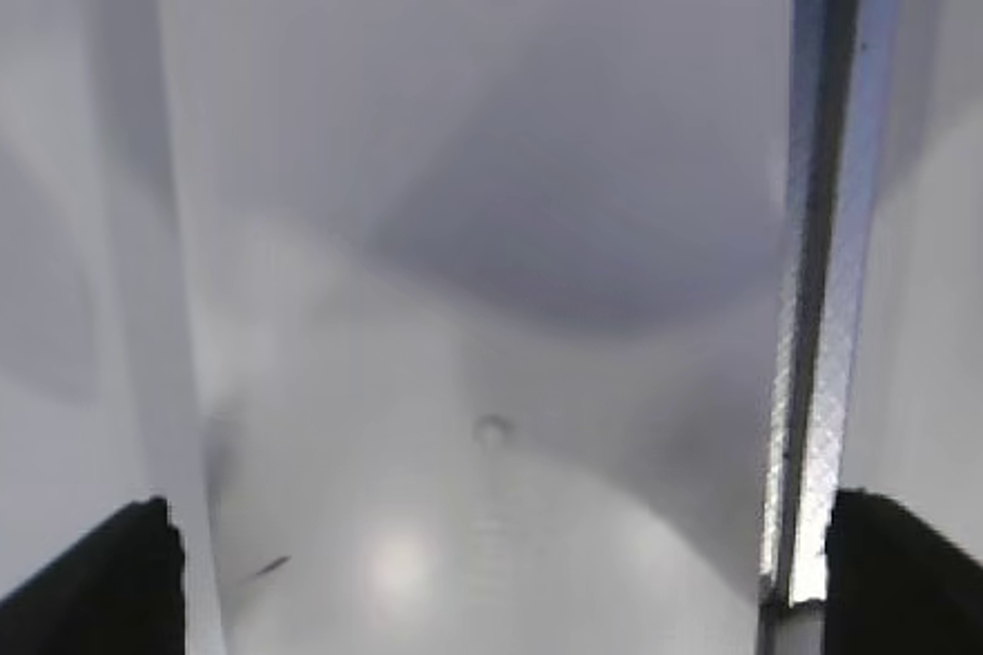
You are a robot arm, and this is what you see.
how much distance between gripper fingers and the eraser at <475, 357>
Around 23 millimetres to the eraser at <475, 357>.
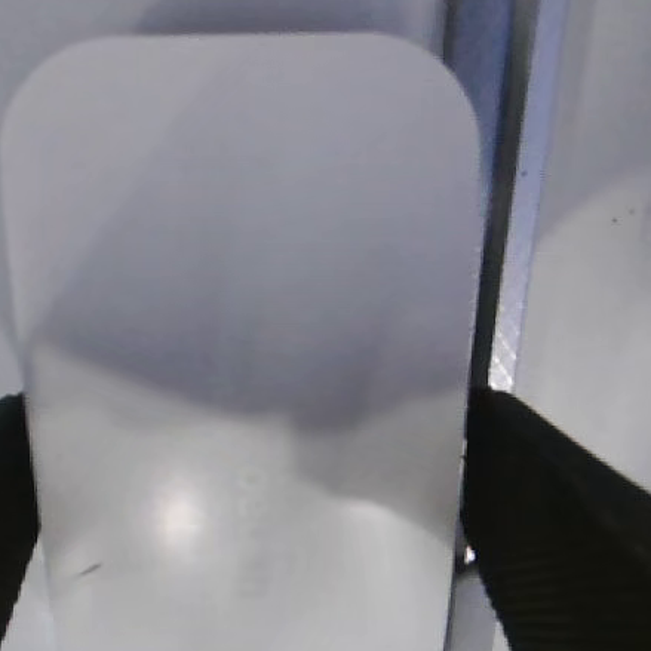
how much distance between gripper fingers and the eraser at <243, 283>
Around 32 millimetres to the eraser at <243, 283>.
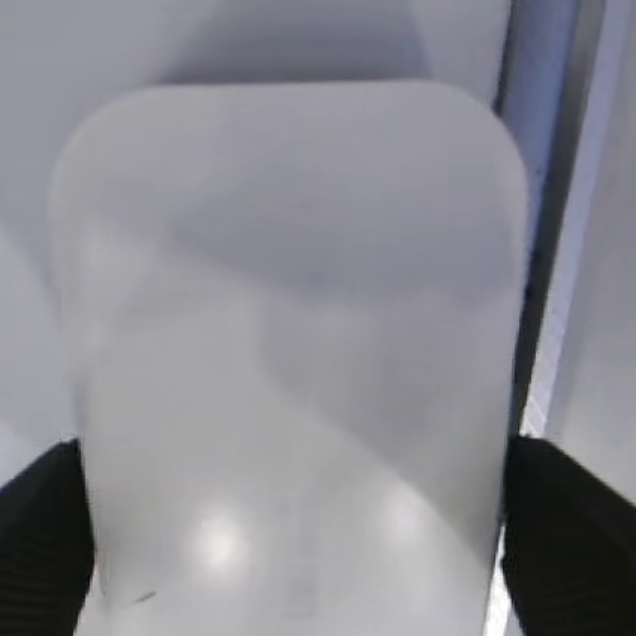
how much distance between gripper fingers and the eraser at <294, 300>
Around 36 millimetres to the eraser at <294, 300>.
